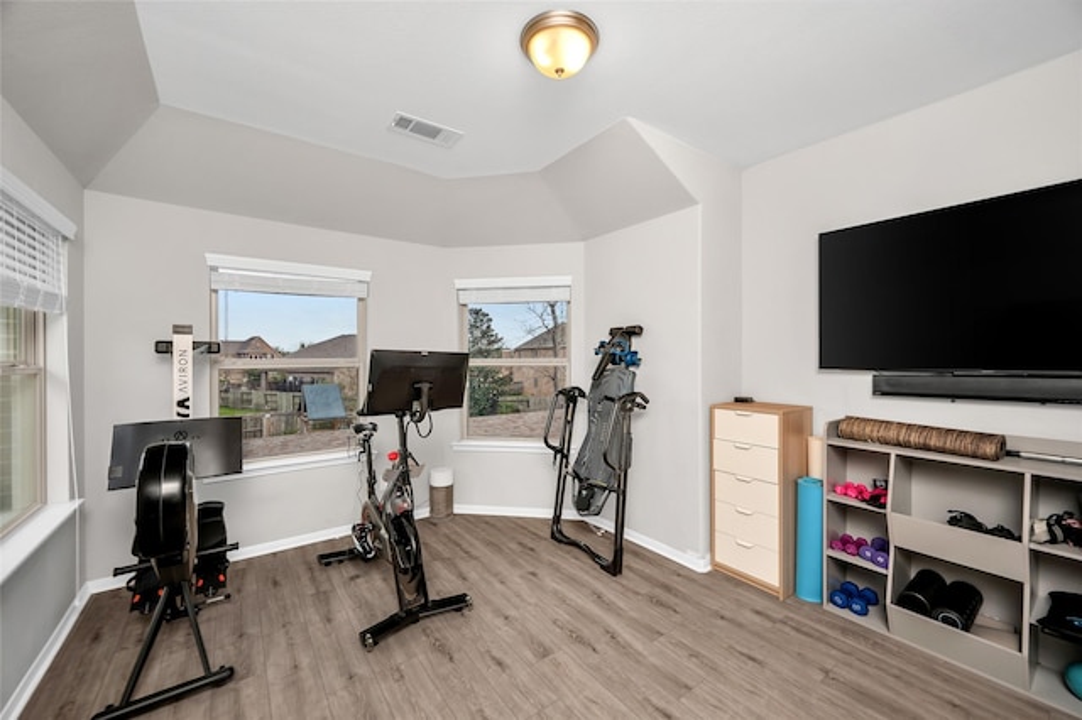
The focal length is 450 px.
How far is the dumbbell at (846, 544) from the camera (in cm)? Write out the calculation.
Opposite edges: (829, 546), (868, 544)
Physical span ≈ 23.1 cm
Apparent span = √((868 − 829)² + (546 − 544)²) = 39 px
Depth = focal length × physical span / apparent span = 450 × 23.1 / 39 = 266.5 cm
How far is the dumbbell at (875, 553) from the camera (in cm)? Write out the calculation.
Opposite edges: (880, 537), (880, 568)
Physical span ≈ 17.3 cm
Apparent span = 568 − 537 = 31 px
Depth = focal length × physical span / apparent span = 450 × 17.3 / 31 = 251.1 cm
